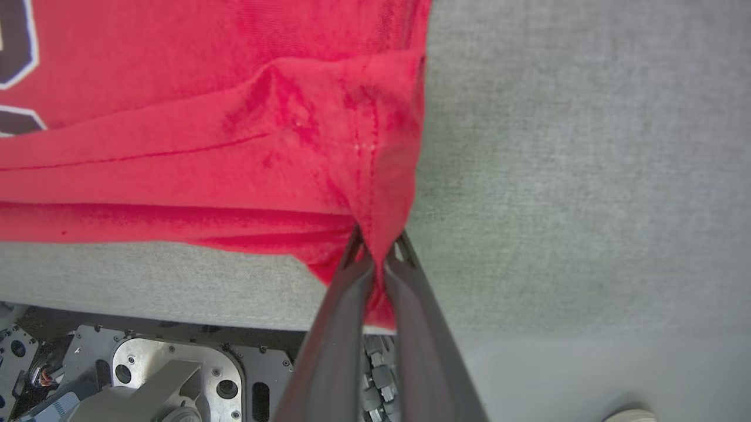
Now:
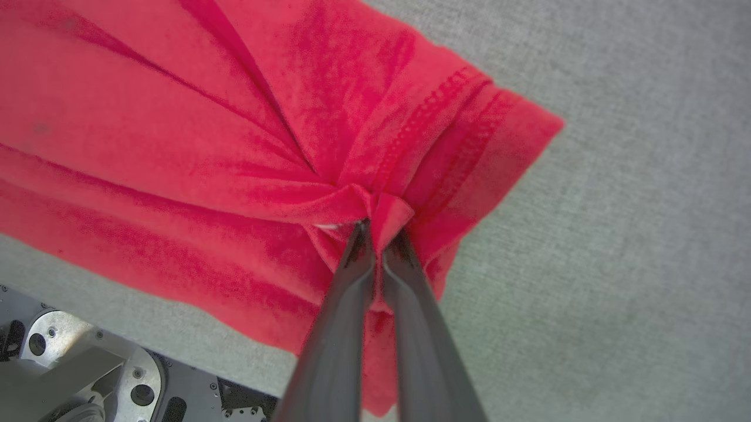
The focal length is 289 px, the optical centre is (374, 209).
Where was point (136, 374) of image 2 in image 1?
[215, 372]
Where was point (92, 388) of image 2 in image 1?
[180, 393]
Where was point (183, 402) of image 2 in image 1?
[264, 385]
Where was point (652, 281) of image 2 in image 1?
[660, 78]
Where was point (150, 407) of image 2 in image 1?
[237, 397]
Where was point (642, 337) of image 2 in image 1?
[668, 145]
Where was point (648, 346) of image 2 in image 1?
[677, 153]
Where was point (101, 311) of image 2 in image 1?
[135, 289]
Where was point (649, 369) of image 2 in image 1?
[686, 179]
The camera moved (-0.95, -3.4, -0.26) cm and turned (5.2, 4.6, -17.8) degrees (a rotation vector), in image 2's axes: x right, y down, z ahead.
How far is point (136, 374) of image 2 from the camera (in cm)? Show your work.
Same point in image 1: (215, 372)
Lens distortion: too large to triangulate
Estimated depth: about 33.4 cm
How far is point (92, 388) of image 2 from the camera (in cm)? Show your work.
Same point in image 1: (180, 393)
Lens distortion: too large to triangulate
Estimated depth: about 28.9 cm
